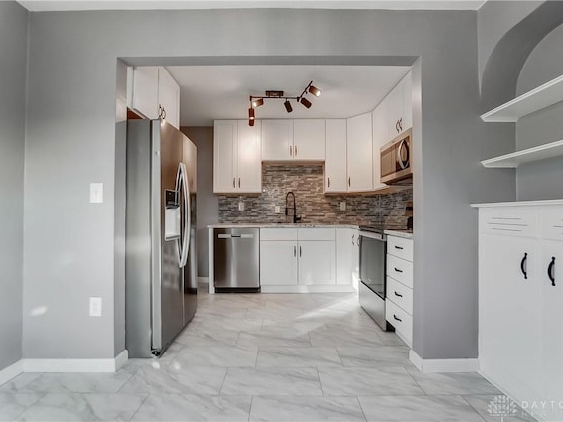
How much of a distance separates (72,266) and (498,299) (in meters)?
2.61

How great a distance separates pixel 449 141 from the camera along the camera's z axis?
2.28 meters

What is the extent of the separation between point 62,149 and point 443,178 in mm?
2484

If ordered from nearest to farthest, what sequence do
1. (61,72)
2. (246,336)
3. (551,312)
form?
1. (551,312)
2. (61,72)
3. (246,336)

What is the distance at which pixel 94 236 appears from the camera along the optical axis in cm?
226

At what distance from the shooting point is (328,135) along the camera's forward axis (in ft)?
15.9

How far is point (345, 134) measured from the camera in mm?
4840

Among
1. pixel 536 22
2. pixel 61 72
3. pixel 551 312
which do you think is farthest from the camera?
pixel 61 72

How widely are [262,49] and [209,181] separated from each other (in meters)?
3.17

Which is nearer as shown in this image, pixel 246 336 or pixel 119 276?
pixel 119 276

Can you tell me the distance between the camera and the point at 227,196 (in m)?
5.23

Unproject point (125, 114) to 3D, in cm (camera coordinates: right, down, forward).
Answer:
(-109, -67, 244)

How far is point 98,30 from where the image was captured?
2299mm

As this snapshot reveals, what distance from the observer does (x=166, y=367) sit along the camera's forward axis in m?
2.31

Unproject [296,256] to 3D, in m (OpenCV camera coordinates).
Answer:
(0.20, 0.60, 4.64)

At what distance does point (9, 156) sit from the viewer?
212 cm

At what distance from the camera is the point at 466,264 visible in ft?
7.41

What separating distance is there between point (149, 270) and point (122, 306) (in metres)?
0.29

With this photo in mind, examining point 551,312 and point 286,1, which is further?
point 286,1

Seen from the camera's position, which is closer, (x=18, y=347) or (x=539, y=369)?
(x=539, y=369)

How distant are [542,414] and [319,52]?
91.1 inches

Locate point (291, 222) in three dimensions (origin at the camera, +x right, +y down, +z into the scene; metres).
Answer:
(0.15, 0.18, 5.19)

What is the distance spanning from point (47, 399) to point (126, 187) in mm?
1328
